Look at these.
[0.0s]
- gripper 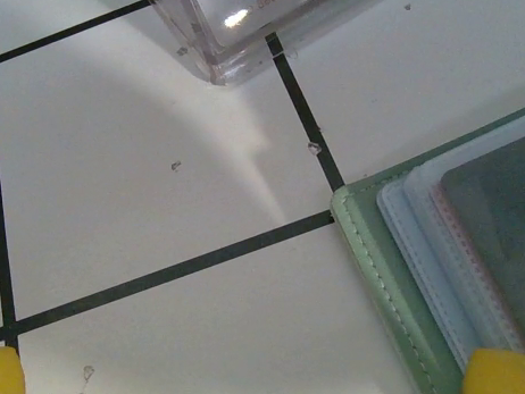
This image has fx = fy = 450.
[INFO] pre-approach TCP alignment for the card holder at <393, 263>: right 4 cm, up 1 cm
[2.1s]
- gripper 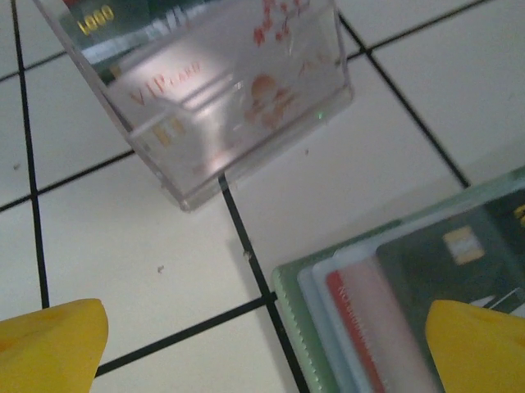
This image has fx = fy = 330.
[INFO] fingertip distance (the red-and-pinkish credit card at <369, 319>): 5 cm
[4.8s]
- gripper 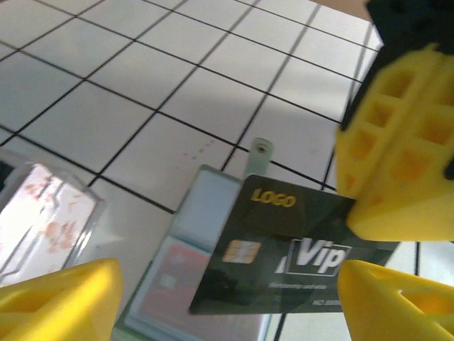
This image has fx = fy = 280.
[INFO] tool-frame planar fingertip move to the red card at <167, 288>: left 5 cm, down 10 cm
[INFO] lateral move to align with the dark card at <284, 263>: right 2 cm
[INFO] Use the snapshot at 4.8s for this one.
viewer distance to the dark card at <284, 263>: 10 cm
